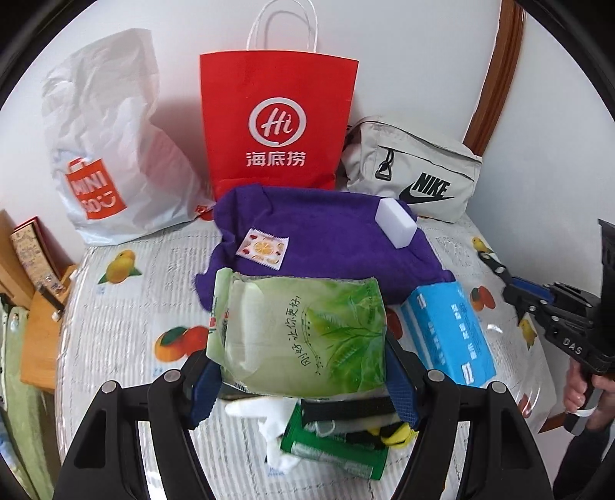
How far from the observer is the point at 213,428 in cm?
19.8

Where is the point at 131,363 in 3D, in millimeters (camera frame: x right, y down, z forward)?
(-215, 120, 220)

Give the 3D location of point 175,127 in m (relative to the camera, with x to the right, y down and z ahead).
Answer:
(-0.246, -0.268, 0.348)

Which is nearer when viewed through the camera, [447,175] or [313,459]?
[313,459]

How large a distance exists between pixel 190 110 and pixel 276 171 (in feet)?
0.707

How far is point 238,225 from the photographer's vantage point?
36.3cm

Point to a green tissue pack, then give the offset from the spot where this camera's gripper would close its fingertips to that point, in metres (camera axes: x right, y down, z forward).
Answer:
[304,339], offset (0.000, -0.006, -0.037)

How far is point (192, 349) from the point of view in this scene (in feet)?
0.819

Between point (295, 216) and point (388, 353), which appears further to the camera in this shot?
point (295, 216)

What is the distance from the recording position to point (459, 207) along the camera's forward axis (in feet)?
1.486

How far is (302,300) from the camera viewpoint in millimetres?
102

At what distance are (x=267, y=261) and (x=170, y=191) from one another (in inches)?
7.26

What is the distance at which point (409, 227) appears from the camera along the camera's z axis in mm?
354

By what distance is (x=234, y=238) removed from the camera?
305mm

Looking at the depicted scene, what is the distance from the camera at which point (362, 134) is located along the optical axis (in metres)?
0.393

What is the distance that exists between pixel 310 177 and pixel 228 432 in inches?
15.81

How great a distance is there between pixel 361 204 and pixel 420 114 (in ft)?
1.087

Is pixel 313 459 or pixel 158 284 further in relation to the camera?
pixel 158 284

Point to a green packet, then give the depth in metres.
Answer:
(331, 450), 0.176 metres
